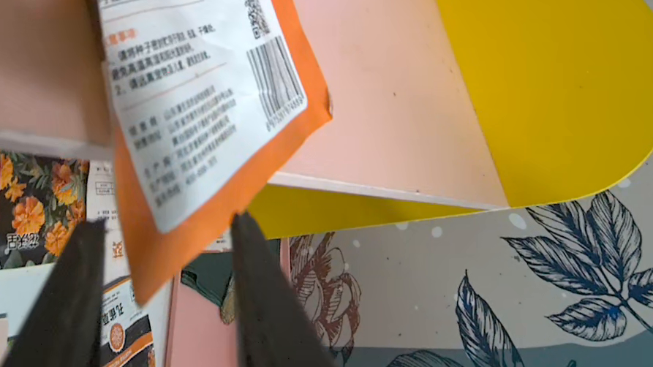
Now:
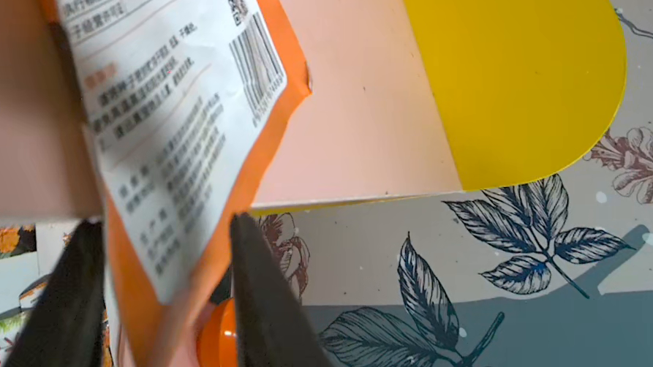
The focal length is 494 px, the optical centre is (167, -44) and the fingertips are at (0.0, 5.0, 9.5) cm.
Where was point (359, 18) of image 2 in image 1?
[386, 24]
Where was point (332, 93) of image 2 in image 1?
[357, 100]
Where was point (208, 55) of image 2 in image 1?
[225, 55]
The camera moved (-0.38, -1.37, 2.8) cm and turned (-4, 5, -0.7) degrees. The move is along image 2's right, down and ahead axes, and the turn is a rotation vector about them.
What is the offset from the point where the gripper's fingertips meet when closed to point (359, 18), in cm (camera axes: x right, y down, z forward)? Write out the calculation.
In image 1: (386, 24)
Lens distortion: small
Without the rotation = (386, 24) rotated by (4, -5, 0.7) degrees = (334, -10)
Shift in y = -10 - 18 = -28 px
Pixels from centre = -10 - (-44) = 34 px
Depth = (focal length × move down - pixels from centre × move ahead) / shift = (494 × (-1.37) - 34 × 2.8) / (-28) = (-676.78 - 95.2) / (-28) = -771.98 / (-28) = 27.6 cm
Right of the camera ≈ 10.7 cm
Down from the camera ≈ 3.3 cm
From the fingertips = (right, down, depth) - fingertips = (10.7, 3.3, 27.6) - (0.0, 5.0, 9.5) = (10.7, -1.7, 18.1) cm
Is that point where the fingertips would close? no
